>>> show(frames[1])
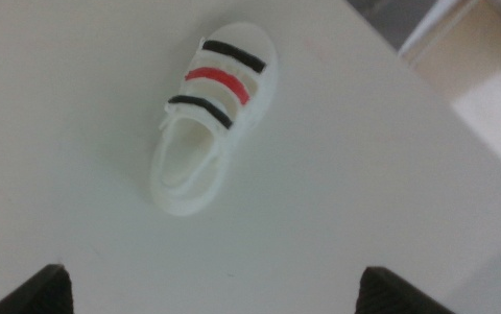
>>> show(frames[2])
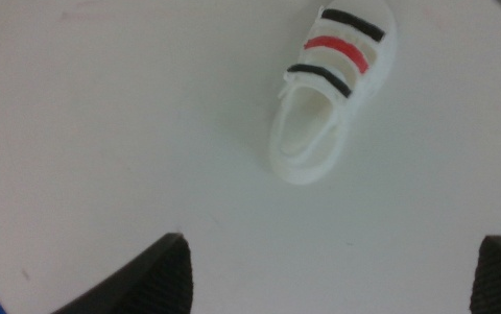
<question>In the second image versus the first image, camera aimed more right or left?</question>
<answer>left</answer>
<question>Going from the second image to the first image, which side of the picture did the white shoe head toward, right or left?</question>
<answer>left</answer>
